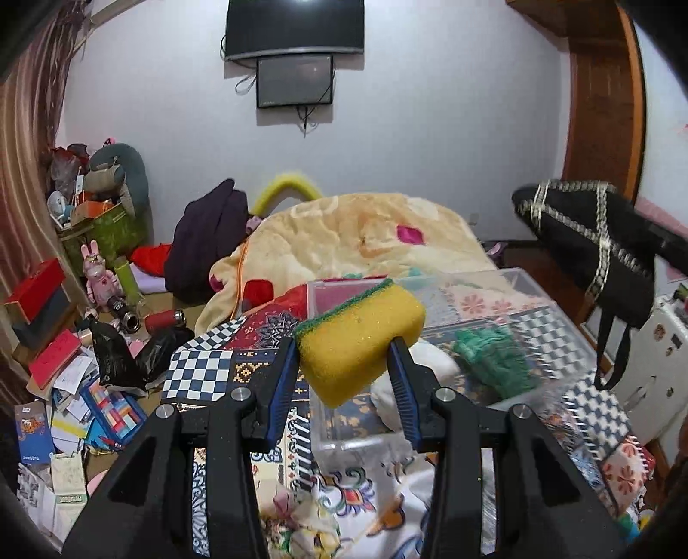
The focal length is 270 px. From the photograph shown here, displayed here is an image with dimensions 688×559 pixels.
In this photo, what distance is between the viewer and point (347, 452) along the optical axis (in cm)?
12.8

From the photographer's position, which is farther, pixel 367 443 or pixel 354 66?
pixel 354 66

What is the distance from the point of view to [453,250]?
2.352ft

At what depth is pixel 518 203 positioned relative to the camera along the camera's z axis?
0.433ft

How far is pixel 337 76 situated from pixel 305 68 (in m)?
0.20

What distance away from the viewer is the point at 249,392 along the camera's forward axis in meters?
0.08

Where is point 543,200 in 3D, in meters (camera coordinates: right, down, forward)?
(0.117, -0.046, 0.119)

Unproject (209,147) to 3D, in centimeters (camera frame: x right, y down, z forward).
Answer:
(-76.8, -73.8, 122.6)

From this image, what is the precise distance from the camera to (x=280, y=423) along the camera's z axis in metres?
0.08

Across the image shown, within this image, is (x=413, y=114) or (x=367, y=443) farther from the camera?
(x=413, y=114)

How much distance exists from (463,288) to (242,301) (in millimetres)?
466

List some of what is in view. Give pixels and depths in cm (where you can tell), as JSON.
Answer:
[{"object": "black plastic sack", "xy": [124, 356], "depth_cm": 43.4}, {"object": "patterned bedspread", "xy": [207, 370], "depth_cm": 25.2}, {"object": "yellow sponge", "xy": [359, 339], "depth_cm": 11.1}, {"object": "black bag", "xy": [588, 241]}, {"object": "dark purple garment", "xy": [207, 241], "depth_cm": 69.3}, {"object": "clear bin", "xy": [495, 335]}]

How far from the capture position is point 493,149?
147.0 centimetres

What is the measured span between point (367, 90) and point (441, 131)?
524mm

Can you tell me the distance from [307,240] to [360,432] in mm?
589

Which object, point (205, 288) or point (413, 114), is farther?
point (413, 114)

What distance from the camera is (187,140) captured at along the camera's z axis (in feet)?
3.84

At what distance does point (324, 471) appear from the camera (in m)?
0.16
